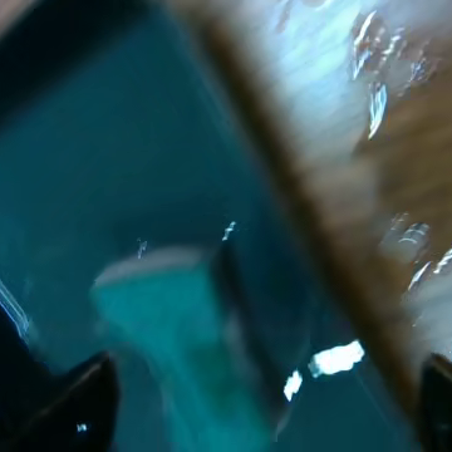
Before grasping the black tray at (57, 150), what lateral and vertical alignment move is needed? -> 9.1cm left / 2.7cm up.
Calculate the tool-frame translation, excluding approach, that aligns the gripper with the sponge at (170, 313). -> 3.8cm left / 2.8cm down.
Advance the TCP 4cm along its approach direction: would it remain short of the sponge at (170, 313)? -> Yes.
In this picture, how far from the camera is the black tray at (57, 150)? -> 17.6cm.
